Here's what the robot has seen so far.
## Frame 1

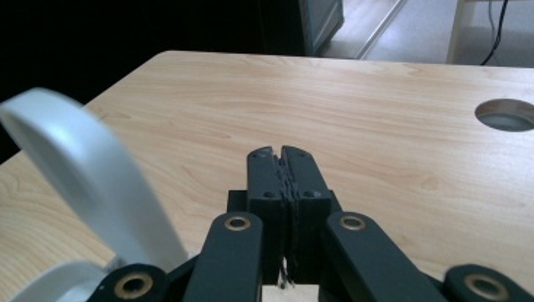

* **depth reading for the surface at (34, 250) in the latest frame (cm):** 29
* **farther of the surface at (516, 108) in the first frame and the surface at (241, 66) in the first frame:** surface at (241, 66) in the first frame
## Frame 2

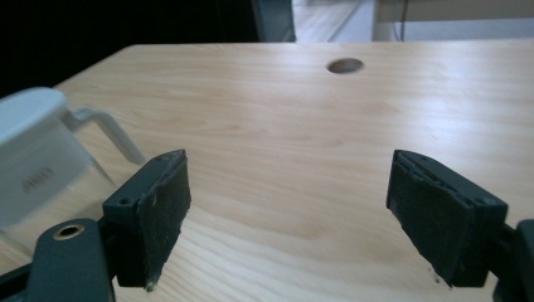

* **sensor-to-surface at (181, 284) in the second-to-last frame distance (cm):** 6
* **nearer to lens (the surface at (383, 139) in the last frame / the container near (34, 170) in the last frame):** container near (34, 170) in the last frame
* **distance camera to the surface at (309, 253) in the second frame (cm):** 19
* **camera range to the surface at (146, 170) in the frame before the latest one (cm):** 34
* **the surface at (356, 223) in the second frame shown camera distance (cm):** 20
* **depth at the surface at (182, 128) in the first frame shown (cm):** 39
